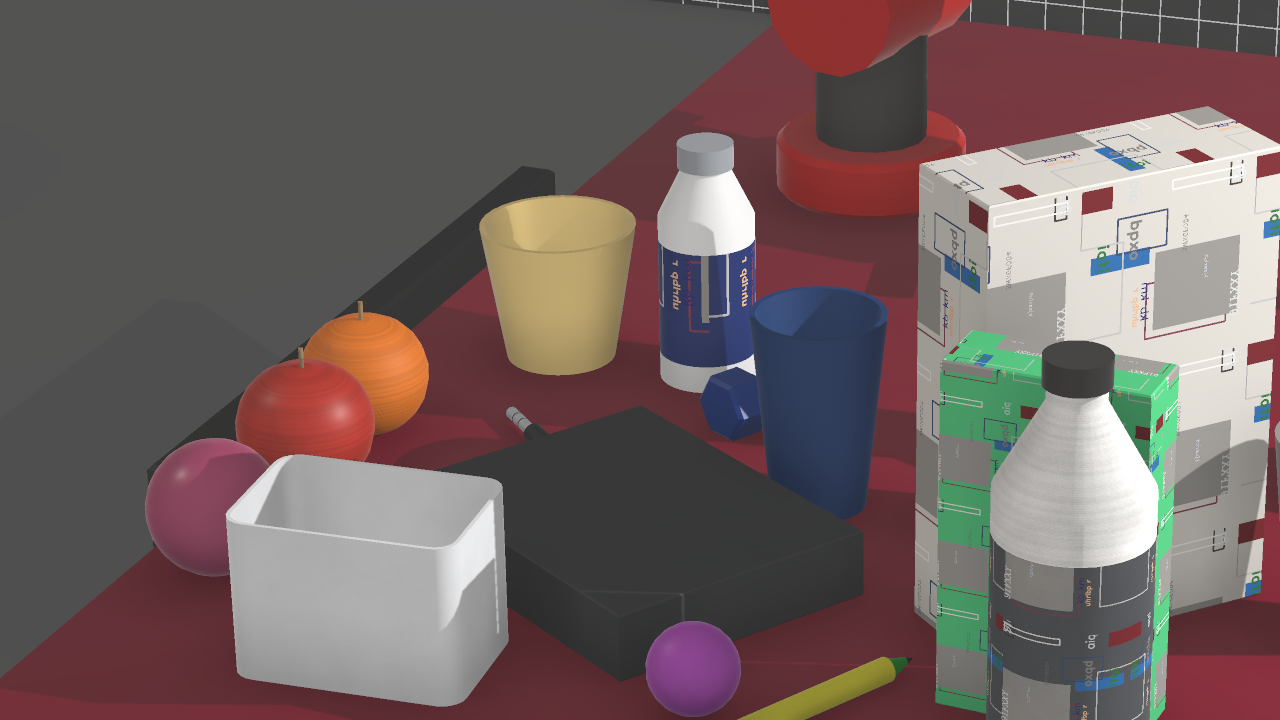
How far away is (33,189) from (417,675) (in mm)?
3096

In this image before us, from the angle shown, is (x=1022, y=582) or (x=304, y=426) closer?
(x=1022, y=582)

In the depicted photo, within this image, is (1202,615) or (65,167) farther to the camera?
(65,167)

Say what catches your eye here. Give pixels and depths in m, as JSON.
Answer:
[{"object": "cup", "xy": [559, 279], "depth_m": 1.993}, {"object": "bin", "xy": [368, 587], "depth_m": 1.681}]

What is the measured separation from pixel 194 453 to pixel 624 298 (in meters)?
0.397

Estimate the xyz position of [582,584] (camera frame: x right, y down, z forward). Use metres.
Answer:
(-0.026, 0.103, 1.726)

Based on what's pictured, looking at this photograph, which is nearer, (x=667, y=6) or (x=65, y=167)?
(x=65, y=167)

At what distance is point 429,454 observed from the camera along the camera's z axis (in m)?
1.938

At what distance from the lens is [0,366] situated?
419.5 centimetres

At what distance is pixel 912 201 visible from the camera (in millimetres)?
2219

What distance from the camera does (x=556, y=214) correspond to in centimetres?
206.1

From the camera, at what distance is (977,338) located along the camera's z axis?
163.9 cm

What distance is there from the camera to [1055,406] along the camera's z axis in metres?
1.545

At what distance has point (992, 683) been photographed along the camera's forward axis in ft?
5.238

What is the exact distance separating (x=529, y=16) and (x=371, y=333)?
132.78 inches

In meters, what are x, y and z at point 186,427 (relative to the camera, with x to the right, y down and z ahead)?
(-0.489, 0.073, 4.036)

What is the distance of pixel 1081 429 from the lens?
1541 mm

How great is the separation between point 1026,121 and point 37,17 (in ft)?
10.359
